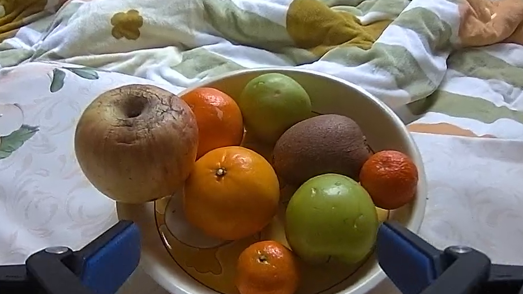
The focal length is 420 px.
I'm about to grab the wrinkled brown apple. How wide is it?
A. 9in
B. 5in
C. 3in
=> C.
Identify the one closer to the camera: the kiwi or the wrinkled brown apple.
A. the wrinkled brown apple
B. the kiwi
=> A.
